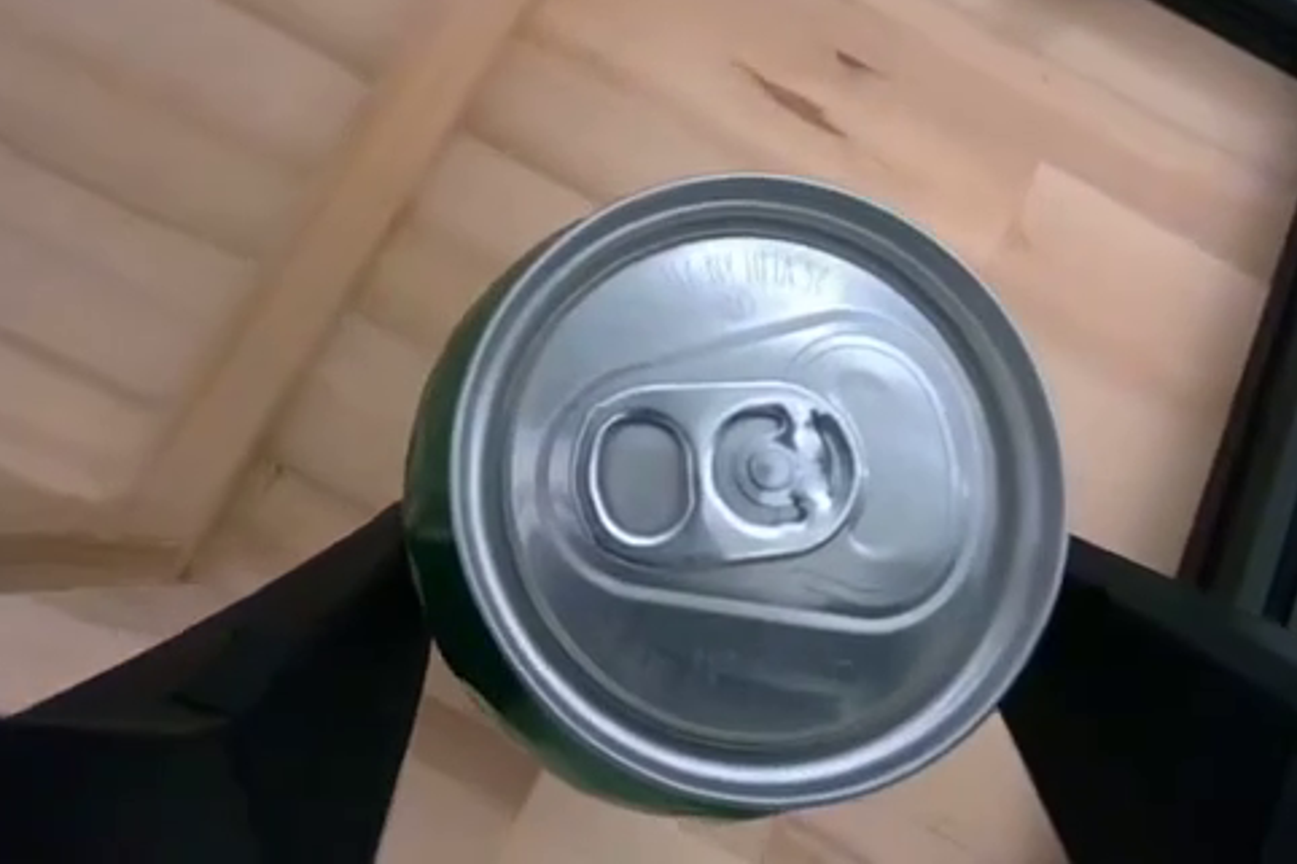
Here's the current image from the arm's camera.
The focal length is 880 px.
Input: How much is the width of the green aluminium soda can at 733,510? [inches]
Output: approx. 2.4 inches
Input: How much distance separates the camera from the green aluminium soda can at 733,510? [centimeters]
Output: approx. 7.8 centimeters
